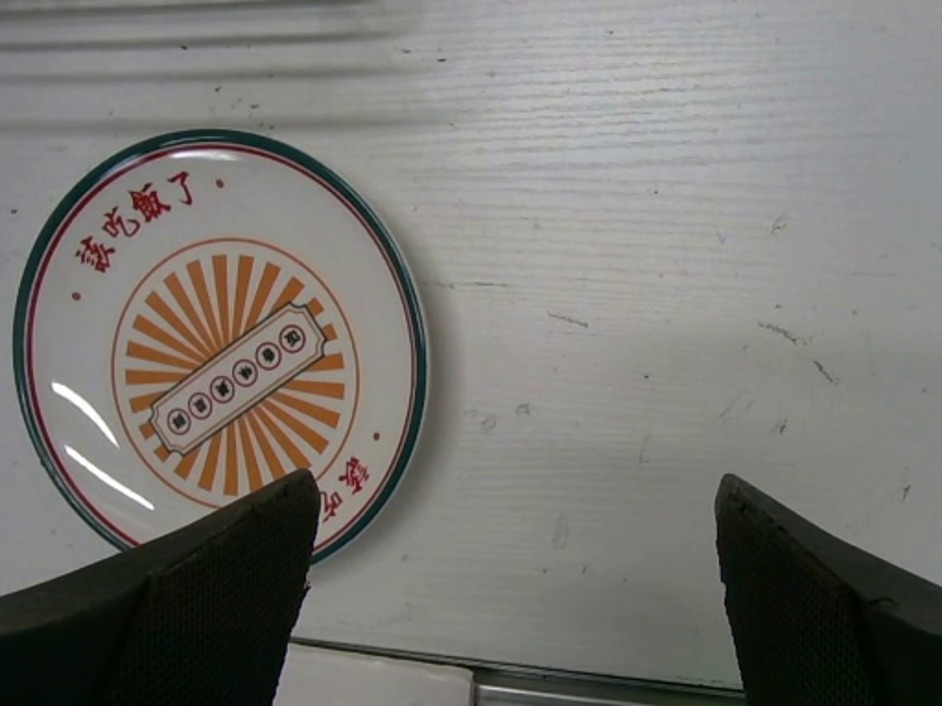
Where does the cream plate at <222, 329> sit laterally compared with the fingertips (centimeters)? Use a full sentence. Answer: The lateral move that lines the hand up with the cream plate at <222, 329> is 12.8 centimeters left.
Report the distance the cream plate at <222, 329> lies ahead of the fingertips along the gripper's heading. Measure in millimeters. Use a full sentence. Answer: The fingertips would draw level with the cream plate at <222, 329> after a forward move of 131 millimeters.
